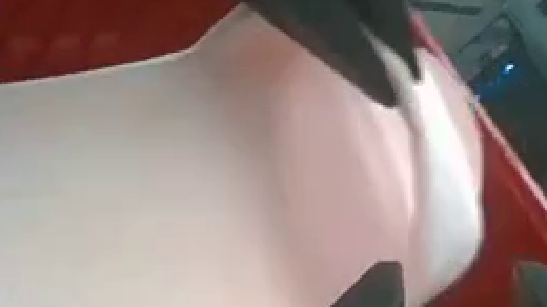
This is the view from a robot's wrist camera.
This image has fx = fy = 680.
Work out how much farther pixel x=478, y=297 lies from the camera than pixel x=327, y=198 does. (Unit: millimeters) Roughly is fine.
Approx. 327 mm
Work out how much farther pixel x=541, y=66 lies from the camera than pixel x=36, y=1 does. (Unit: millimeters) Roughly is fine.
Approx. 2431 mm
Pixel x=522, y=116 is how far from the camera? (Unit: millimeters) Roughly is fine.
Approx. 2920 mm
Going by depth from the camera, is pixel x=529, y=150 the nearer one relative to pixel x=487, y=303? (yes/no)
No
